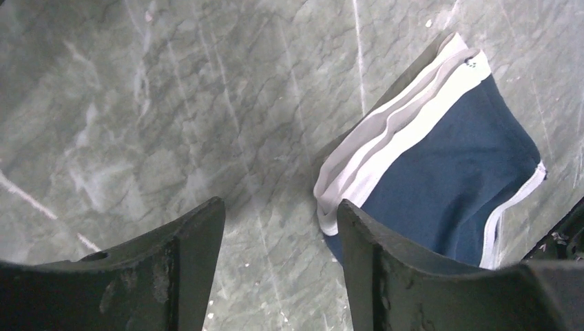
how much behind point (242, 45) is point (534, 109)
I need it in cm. 9.3 cm
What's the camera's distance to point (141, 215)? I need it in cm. 13.9 cm
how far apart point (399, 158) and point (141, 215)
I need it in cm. 14.6 cm
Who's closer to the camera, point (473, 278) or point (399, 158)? point (473, 278)
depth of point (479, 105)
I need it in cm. 19.1 cm
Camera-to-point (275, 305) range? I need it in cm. 18.4 cm
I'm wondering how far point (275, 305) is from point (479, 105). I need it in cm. 18.3 cm
